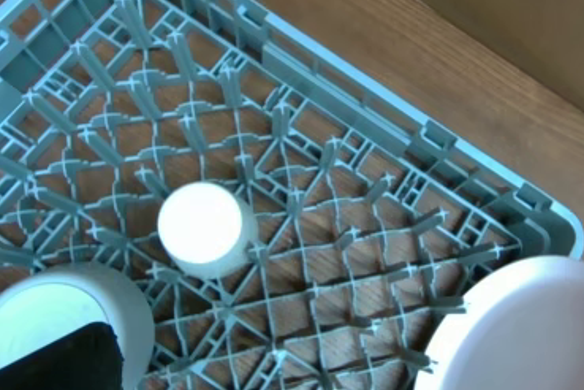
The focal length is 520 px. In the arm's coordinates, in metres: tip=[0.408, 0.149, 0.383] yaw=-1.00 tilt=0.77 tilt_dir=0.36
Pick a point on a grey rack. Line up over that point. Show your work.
Grey rack: at (334, 168)
Spot straight below the gripper: (280, 328)
Offset right in the picture ≈ 0.043 m
Offset up in the picture ≈ 0.147 m
Picture right, in the arm's axes = (cos(yaw), sin(yaw)) = (cos(-1.00), sin(-1.00)) = (0.540, -0.841)
Picture up, in the arm's axes = (-sin(yaw), cos(yaw)) = (0.841, 0.540)
Move = offset right × picture right + offset up × picture up = 0.043 × (0.540, -0.841) + 0.147 × (0.841, 0.540) = (0.147, 0.043) m
Goal = tip + move = (0.408, 0.149) + (0.147, 0.043) = (0.555, 0.192) m
Length of the move = √(0.147² + 0.043²) = 0.153 m
Already lined up (within 0.02 m)? 0.153 ≥ 0.02, so no
